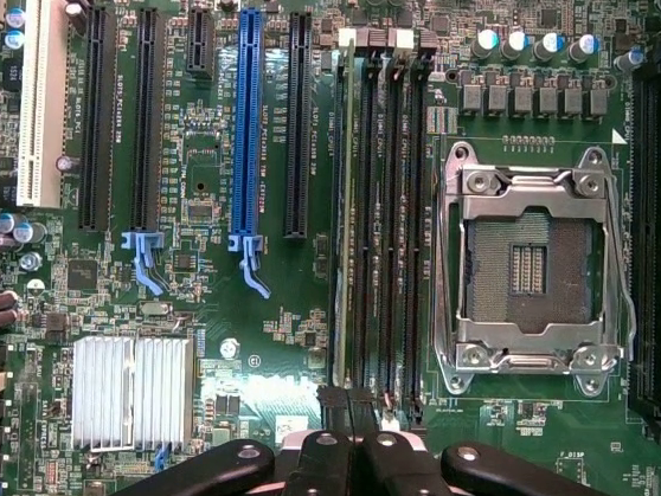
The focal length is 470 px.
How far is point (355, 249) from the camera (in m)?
0.19
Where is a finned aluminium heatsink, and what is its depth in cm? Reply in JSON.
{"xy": [132, 393], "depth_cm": 18.2}
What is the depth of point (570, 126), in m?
0.20
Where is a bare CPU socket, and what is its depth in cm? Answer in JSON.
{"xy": [530, 271], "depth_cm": 19.1}
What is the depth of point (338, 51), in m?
0.18
